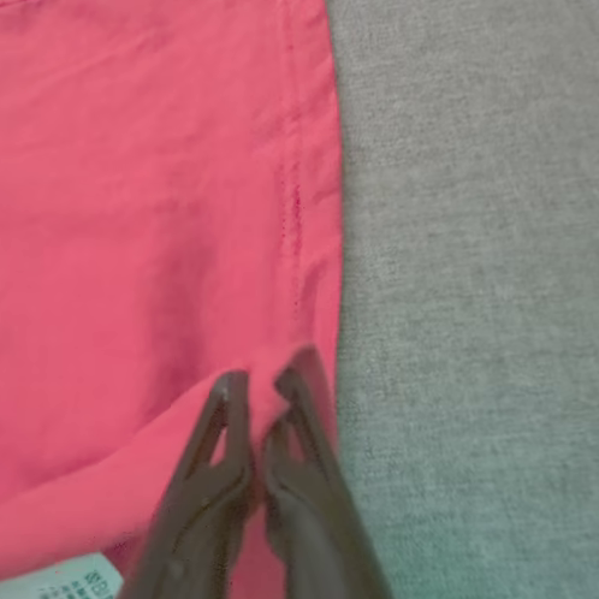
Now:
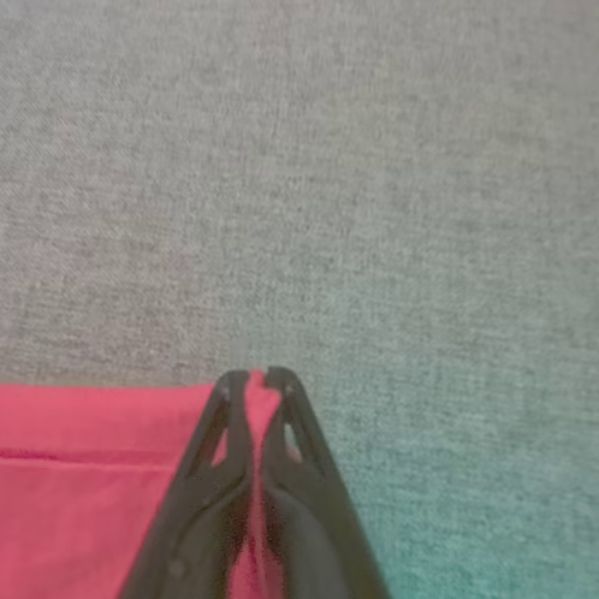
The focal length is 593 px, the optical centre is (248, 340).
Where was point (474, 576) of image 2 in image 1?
[415, 120]
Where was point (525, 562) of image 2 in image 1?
[444, 105]
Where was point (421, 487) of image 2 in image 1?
[373, 88]
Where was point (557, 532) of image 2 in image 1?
[460, 87]
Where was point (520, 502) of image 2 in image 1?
[434, 79]
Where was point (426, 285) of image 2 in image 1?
out of view
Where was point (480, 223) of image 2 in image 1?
out of view
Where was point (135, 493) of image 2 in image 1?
[206, 130]
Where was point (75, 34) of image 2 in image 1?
out of view
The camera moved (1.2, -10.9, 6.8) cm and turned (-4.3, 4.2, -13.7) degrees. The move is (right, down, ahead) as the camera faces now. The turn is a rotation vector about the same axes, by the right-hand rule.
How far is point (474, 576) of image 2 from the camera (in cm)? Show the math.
In image 1: (415, 120)
Lens distortion: small
Corrected for the turn = (415, 120) rotated by (4.3, -4.2, 13.7) degrees = (426, 115)
Shift in y = 115 - 576 = -461 px
Pixels from centre = 115 - 340 = -225 px
Depth = (focal length * move down - pixels from centre * move ahead) / shift = (593 * (-10.9) - (-225) * 6.8) / (-461) = (-6463.7 - (-1530)) / (-461) = -4933.7 / (-461) = 10.7 cm
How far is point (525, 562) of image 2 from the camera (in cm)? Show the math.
In image 1: (444, 105)
Lens distortion: small
Corrected for the turn = (444, 105) rotated by (4.3, -4.2, 13.7) degrees = (457, 108)
Shift in y = 108 - 562 = -454 px
Pixels from centre = 108 - 340 = -232 px
Depth = (focal length * move down - pixels from centre * move ahead) / shift = (593 * (-10.9) - (-232) * 6.8) / (-454) = (-6463.7 - (-1577.6)) / (-454) = -4886.1 / (-454) = 10.8 cm
